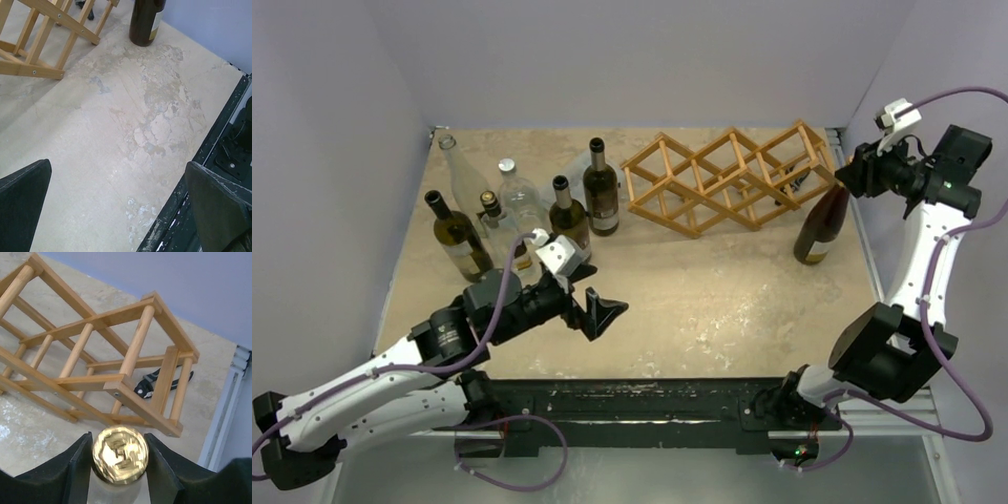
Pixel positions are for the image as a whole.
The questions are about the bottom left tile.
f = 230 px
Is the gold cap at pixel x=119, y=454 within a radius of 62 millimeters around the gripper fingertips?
Yes.
